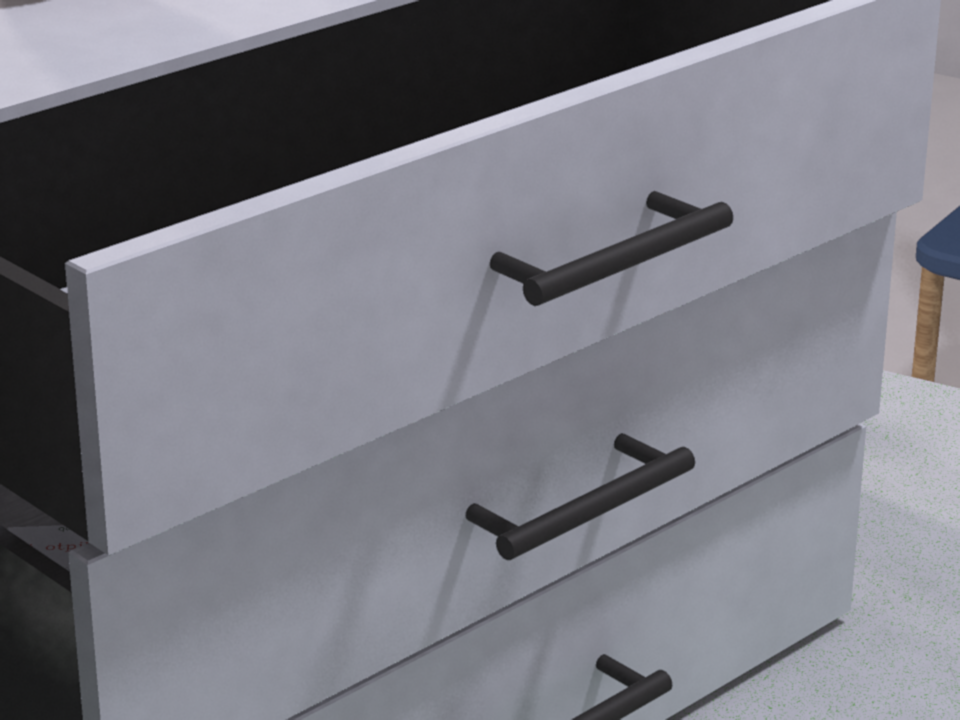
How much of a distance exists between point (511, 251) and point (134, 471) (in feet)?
0.607

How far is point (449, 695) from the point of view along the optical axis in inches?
40.88

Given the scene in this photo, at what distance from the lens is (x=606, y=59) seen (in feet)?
3.993

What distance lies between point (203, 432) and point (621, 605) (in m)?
0.312

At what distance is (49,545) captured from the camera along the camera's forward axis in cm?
101.9

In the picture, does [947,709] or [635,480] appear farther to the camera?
[947,709]

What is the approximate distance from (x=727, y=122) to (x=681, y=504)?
19.1cm

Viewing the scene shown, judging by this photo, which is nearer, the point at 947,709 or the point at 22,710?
the point at 22,710

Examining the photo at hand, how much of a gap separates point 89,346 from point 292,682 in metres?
0.206

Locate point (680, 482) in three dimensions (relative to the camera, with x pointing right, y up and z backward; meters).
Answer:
(0.091, -0.056, -1.092)

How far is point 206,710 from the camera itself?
0.925 meters

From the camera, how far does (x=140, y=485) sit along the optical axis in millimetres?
842

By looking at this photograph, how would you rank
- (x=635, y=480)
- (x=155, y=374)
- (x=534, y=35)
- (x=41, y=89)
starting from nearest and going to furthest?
(x=155, y=374)
(x=41, y=89)
(x=635, y=480)
(x=534, y=35)

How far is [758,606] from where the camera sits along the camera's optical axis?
118.6 centimetres

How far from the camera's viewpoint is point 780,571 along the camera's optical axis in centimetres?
118.9

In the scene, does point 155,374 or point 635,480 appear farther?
point 635,480

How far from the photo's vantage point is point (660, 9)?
120.0 cm

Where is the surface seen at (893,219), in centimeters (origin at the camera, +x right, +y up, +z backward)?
(19.7, 6.7, -114.1)

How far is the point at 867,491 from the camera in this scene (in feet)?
4.507

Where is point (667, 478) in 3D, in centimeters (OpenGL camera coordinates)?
(8.0, -5.1, -102.3)

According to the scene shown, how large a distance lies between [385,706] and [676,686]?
201mm

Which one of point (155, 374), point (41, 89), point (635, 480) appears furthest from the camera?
point (635, 480)

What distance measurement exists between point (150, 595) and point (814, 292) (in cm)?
38.1
